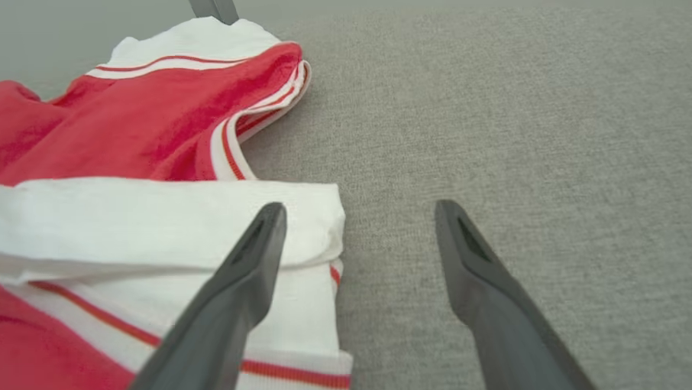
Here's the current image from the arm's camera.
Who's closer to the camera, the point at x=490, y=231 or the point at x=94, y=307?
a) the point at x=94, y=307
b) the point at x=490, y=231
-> a) the point at x=94, y=307
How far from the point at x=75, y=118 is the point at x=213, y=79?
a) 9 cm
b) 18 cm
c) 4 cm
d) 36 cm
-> a) 9 cm
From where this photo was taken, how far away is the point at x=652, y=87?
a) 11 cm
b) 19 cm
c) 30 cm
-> b) 19 cm
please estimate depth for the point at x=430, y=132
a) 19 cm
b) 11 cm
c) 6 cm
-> a) 19 cm
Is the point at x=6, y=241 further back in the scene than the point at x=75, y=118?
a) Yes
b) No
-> b) No
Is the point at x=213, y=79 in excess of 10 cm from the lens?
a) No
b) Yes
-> b) Yes
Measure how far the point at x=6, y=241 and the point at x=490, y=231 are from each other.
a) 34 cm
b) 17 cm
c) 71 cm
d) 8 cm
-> b) 17 cm
